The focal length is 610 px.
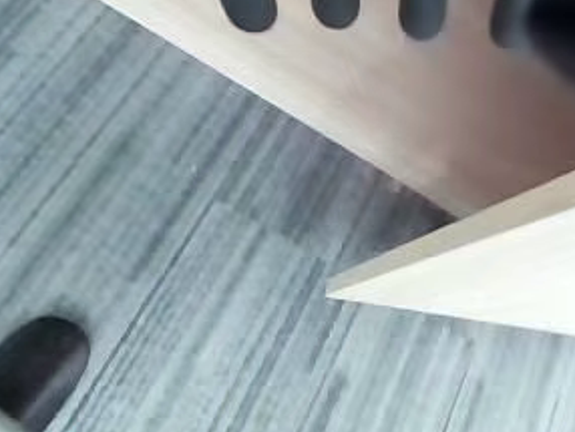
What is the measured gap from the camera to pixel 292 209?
62.8 centimetres

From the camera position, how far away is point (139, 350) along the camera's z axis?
22.79 inches

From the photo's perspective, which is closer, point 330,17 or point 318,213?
point 330,17

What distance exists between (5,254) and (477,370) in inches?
17.88

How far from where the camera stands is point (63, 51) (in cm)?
60.6

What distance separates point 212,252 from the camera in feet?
1.986

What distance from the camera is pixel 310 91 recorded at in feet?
1.991

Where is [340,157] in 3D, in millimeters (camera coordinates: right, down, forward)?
(56, -62, 649)

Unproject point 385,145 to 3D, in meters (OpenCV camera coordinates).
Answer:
(0.100, -0.073, 0.626)

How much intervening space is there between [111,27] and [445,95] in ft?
1.109

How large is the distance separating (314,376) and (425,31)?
1.565 feet

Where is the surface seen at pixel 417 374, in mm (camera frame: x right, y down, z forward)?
(133, 162, 630)

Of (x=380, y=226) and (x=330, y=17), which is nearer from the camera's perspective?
(x=330, y=17)

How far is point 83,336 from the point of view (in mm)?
570

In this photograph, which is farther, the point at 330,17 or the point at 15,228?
the point at 15,228

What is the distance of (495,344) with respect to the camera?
0.655 m

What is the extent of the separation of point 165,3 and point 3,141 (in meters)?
0.182

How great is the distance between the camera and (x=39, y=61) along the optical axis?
0.599m

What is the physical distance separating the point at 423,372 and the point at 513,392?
4.36 inches

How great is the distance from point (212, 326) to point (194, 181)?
0.135 meters

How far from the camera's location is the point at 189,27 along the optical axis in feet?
1.969
